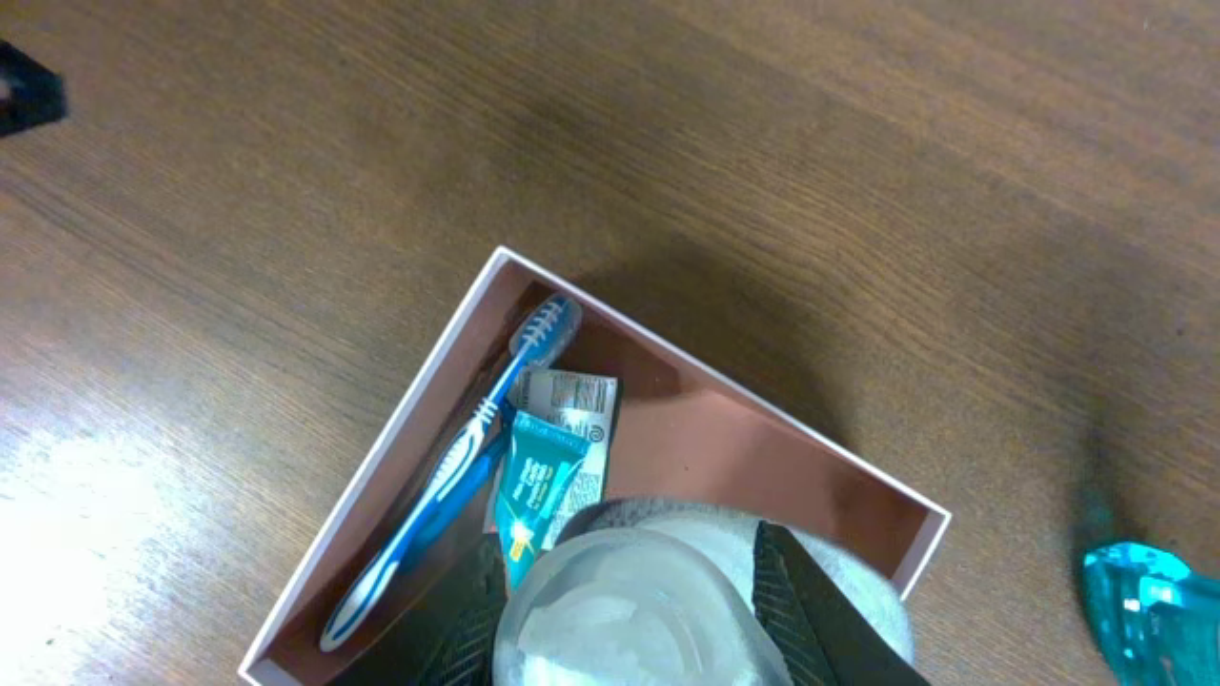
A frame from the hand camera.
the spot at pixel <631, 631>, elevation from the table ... 24.2 cm
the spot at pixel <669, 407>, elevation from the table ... 0.0 cm
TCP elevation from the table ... 22.4 cm
